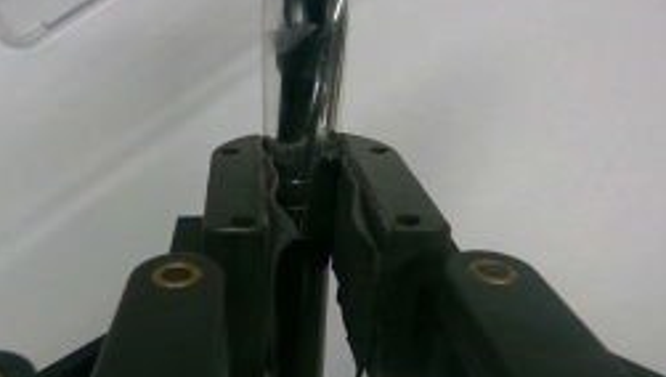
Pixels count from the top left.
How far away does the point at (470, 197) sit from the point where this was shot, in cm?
16.8
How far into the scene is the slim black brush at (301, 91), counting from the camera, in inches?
3.5
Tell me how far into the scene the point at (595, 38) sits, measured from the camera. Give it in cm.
18.6
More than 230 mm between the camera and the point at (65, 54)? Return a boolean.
false
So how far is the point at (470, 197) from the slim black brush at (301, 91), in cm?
9.1
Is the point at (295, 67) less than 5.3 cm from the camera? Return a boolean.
false
